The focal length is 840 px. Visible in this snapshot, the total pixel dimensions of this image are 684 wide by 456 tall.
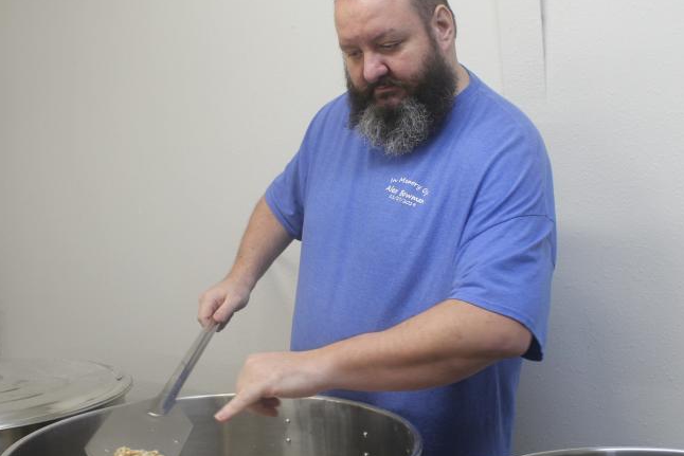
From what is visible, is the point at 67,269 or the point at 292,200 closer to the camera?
the point at 292,200

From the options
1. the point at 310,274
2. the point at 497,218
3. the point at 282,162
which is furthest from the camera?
the point at 282,162

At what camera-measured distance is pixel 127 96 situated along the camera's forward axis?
2.18 m

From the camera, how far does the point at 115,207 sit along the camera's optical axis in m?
2.24

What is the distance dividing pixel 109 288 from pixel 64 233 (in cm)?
26

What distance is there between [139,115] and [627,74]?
1.29 m

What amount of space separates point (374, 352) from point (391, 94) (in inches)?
16.4

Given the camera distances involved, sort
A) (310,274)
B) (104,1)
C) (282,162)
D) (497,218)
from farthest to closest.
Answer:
(104,1), (282,162), (310,274), (497,218)

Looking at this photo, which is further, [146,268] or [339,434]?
[146,268]

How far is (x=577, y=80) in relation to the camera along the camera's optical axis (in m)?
1.36

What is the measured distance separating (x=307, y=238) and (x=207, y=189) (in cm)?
72

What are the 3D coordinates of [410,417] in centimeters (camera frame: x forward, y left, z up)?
(118, -10, -27)

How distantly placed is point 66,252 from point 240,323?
732 millimetres

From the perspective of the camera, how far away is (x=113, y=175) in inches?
88.0

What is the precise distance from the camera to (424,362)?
3.20 feet

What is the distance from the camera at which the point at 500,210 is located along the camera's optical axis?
3.54 feet

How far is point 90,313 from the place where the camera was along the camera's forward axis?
7.66 ft

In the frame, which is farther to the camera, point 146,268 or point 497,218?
point 146,268

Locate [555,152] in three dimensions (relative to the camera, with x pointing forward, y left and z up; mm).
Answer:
(1385, -354, 124)

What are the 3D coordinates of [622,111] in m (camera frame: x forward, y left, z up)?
(1.31, -0.44, 0.18)

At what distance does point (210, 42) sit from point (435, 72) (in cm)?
91

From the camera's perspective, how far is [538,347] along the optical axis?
3.40ft

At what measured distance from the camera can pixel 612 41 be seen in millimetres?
1316
